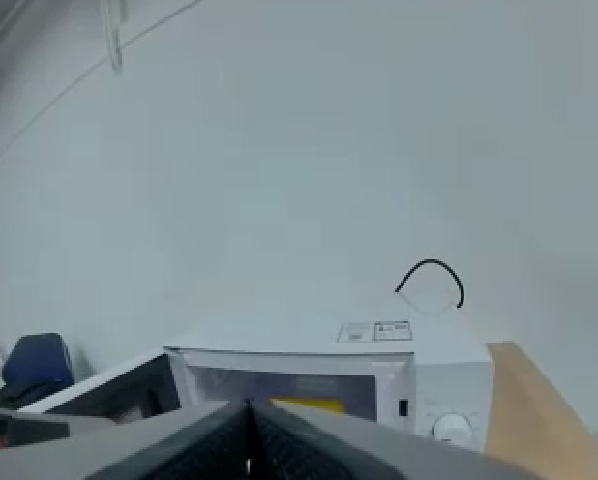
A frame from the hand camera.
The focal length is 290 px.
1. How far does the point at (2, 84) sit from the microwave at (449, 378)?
112.7 inches
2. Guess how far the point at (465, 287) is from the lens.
29.6 inches
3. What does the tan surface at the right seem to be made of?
Wood or a wood-like board
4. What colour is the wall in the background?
The wall is a pale bluish grey or white.
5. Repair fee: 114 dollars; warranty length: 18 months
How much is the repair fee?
114 dollars
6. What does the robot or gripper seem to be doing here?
It seems to be putting something into the open microwave or taking something out of it.
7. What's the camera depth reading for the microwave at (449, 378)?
9.9 inches
